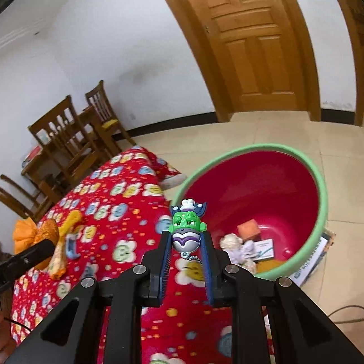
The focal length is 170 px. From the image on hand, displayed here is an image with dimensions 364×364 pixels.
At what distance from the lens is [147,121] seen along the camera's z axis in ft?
6.74

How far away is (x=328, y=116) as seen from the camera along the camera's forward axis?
3.197ft

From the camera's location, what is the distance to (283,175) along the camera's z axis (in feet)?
0.92

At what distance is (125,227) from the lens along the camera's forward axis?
0.24 meters

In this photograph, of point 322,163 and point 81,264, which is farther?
point 322,163

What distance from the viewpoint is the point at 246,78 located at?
132.4 centimetres

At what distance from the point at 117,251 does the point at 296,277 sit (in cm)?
38.7

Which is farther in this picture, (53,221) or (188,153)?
(188,153)

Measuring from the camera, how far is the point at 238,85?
141.6 cm

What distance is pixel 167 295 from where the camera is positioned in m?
0.14

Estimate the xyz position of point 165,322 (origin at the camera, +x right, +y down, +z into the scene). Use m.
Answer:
(-0.016, 0.130, 0.122)

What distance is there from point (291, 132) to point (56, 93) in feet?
9.98

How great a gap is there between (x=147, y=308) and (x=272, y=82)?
172.7 cm

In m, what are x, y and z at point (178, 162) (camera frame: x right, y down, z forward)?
(-0.029, -0.156, 1.407)

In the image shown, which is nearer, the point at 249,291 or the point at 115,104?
the point at 249,291

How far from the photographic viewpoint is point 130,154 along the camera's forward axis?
442mm

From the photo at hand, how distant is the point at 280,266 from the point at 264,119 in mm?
1517
